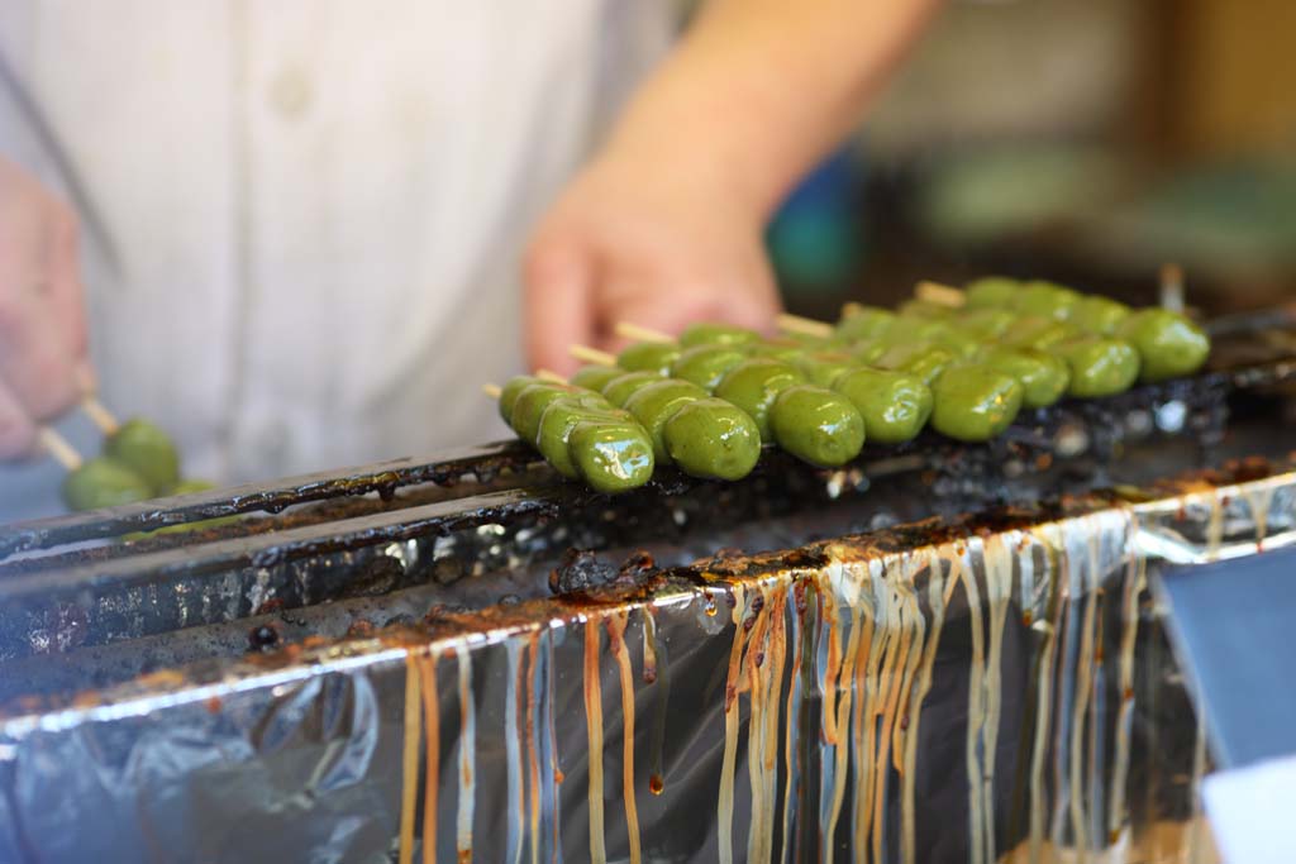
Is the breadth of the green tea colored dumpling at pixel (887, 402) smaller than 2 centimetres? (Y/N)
N
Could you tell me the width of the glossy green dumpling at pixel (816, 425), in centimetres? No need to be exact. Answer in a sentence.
From the image, the width of the glossy green dumpling at pixel (816, 425) is estimated at 3 centimetres.
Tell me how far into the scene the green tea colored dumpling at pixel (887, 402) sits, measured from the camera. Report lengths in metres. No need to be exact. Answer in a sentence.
From where the picture was taken, the green tea colored dumpling at pixel (887, 402) is about 0.62 metres away.
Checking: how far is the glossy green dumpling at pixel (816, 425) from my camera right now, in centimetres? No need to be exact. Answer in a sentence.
The estimated depth of the glossy green dumpling at pixel (816, 425) from the camera is 60 centimetres.
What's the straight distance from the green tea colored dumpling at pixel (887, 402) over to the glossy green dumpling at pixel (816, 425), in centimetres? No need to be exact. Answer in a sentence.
The green tea colored dumpling at pixel (887, 402) and the glossy green dumpling at pixel (816, 425) sit about 3 centimetres from each other.
